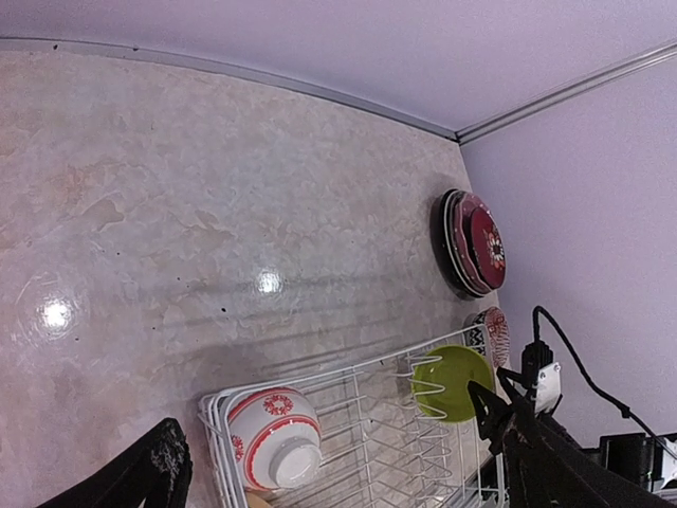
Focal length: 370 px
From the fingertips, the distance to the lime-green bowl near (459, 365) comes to 422 millimetres.
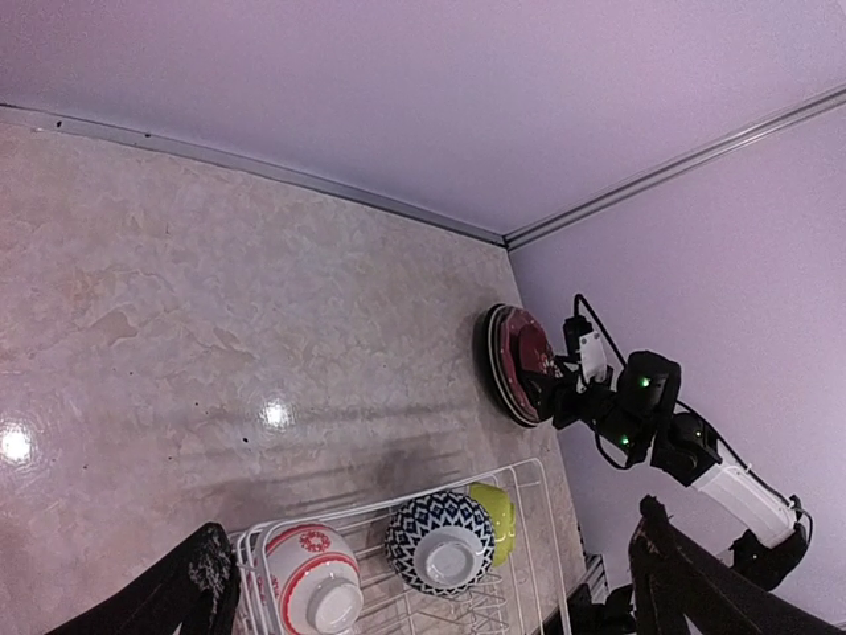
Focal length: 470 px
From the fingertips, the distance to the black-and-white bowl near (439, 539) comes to 347 millimetres.
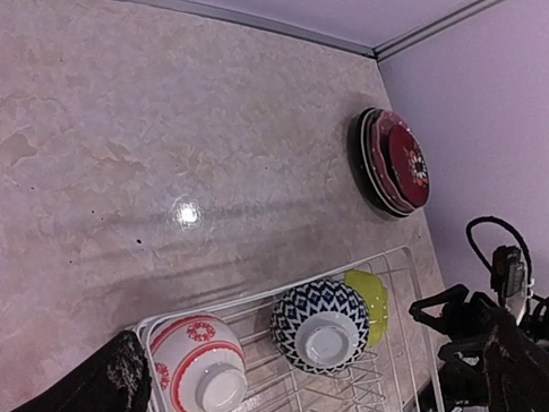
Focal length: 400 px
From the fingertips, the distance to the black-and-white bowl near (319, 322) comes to 319 millimetres.
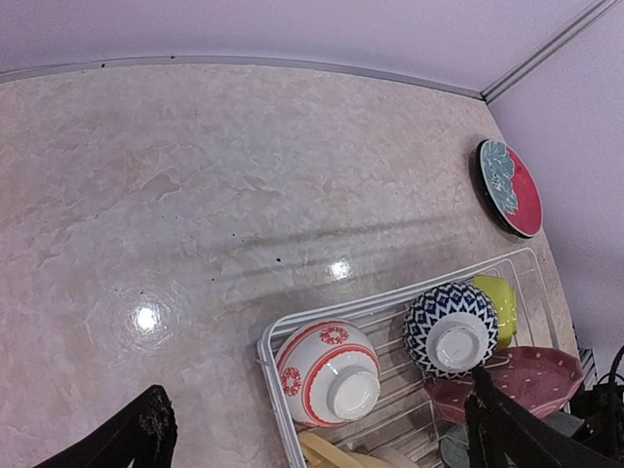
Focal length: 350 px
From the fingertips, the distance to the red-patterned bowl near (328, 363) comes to 189 millimetres.
